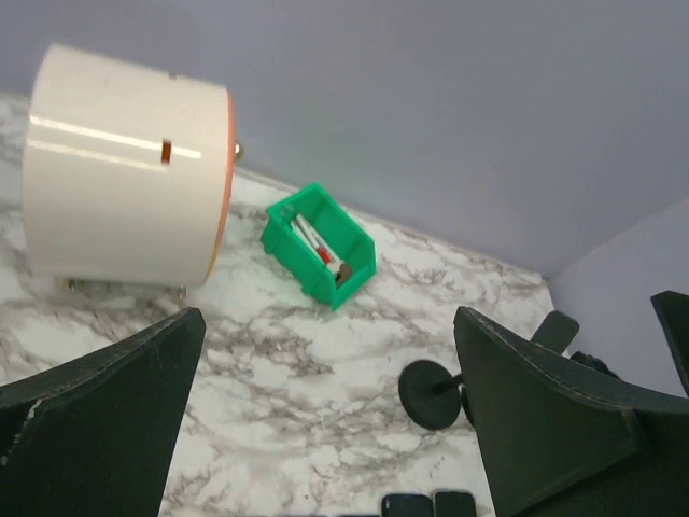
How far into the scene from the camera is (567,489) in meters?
0.075

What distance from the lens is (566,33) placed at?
0.560 meters

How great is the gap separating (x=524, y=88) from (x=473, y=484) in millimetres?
597

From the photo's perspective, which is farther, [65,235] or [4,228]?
[4,228]

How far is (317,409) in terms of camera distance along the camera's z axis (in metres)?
0.580

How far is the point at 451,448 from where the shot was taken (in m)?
0.645

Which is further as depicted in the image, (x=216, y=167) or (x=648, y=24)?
(x=648, y=24)

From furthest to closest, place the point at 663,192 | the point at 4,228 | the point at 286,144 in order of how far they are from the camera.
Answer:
1. the point at 663,192
2. the point at 286,144
3. the point at 4,228

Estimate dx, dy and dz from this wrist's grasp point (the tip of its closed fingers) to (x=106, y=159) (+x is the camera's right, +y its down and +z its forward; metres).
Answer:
(-0.205, -0.110, 0.217)

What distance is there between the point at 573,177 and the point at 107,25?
78.1cm

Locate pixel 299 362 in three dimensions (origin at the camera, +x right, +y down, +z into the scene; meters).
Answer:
(-0.069, 0.142, 0.606)

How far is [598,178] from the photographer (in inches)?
30.37

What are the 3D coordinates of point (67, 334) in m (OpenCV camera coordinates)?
(-0.329, 0.083, 0.490)

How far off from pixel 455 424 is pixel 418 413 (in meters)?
0.085

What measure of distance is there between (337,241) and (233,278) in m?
0.191

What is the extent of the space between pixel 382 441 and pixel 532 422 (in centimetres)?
55.6

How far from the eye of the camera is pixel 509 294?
91.7 centimetres

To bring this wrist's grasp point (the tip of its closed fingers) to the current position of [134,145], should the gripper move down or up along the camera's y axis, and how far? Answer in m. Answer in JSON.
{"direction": "up", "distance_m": 0.125}

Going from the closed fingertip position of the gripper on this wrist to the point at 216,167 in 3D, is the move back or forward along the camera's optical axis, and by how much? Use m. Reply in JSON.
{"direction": "forward", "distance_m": 0.259}

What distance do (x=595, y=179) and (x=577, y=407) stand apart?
83.9 centimetres

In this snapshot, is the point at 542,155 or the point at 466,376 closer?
the point at 466,376

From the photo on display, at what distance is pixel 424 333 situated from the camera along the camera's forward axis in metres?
0.744

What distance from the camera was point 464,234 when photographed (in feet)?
2.969

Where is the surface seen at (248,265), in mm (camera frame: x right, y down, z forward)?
(-155, 3, 653)

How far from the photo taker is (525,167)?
75.3 centimetres

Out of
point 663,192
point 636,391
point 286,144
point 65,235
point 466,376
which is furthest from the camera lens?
point 663,192

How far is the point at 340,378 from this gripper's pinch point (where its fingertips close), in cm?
49.7
